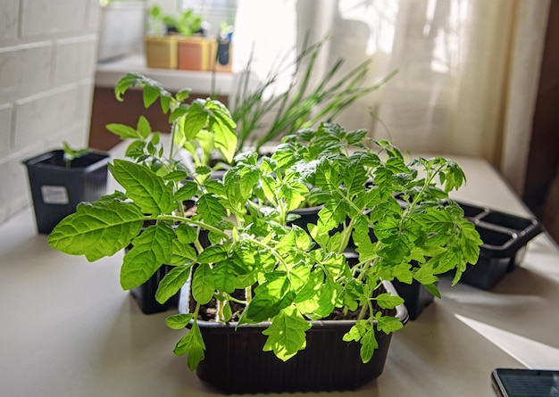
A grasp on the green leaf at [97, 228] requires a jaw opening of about 38mm.
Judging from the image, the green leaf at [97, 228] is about 68mm long.
